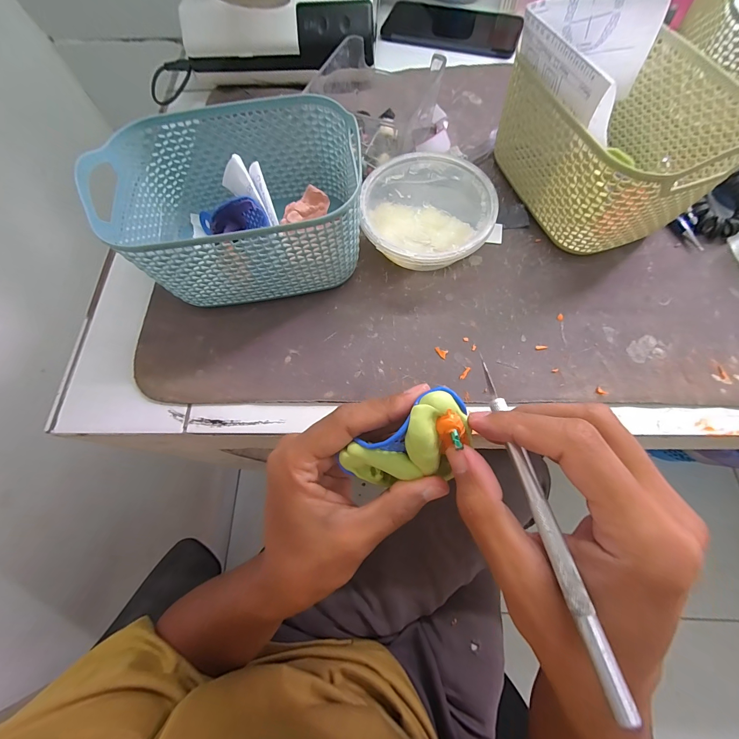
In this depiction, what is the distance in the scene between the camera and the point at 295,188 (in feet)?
0.939

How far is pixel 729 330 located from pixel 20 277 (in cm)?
73.0

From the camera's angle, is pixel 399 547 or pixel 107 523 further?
pixel 107 523

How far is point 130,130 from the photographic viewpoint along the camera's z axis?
22.0cm

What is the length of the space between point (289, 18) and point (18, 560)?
67.8 centimetres

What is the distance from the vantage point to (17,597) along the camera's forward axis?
1.300 ft

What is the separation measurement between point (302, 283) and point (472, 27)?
48.6 cm

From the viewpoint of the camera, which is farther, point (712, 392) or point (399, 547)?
point (399, 547)

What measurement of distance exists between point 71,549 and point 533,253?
0.692m

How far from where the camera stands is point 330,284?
0.256 meters

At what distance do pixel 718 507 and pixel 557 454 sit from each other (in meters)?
1.245

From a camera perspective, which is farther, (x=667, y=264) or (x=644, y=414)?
(x=667, y=264)

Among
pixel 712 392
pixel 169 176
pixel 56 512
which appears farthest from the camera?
pixel 56 512

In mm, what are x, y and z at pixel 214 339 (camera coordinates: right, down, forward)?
(-124, -24, 258)

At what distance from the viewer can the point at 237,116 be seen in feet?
0.762

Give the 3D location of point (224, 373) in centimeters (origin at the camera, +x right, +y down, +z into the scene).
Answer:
(-11.2, 0.3, 24.8)

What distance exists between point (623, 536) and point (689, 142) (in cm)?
31.2

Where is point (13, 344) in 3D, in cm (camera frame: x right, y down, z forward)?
(-45.4, -3.2, 41.1)

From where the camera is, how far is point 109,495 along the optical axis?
49.5cm

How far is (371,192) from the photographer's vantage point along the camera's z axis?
0.255 meters

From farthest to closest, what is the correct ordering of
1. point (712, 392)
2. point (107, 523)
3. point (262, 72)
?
1. point (107, 523)
2. point (262, 72)
3. point (712, 392)

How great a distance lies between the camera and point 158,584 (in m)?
0.365

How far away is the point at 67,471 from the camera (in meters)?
0.432
